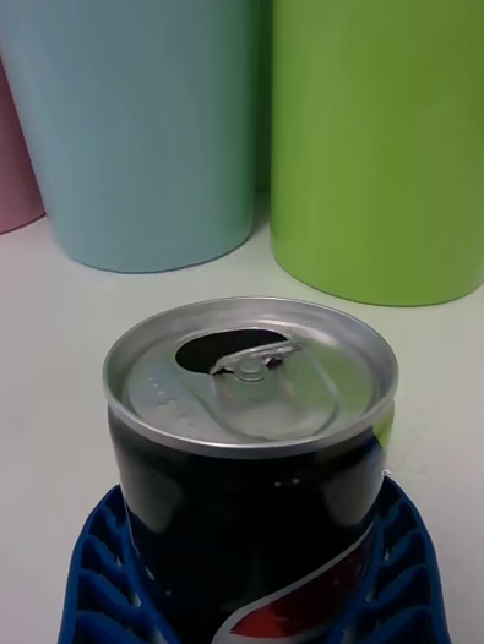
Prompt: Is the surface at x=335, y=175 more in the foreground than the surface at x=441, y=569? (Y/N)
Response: N

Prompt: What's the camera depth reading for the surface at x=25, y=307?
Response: ~282 millimetres

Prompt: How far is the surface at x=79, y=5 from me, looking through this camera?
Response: ~220 millimetres

